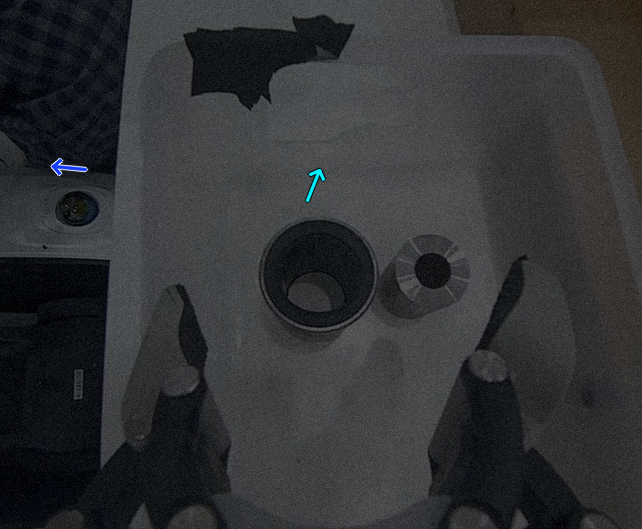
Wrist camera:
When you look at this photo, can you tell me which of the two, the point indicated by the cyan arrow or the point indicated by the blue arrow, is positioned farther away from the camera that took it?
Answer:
the point indicated by the blue arrow
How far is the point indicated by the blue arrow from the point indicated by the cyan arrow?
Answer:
409 mm
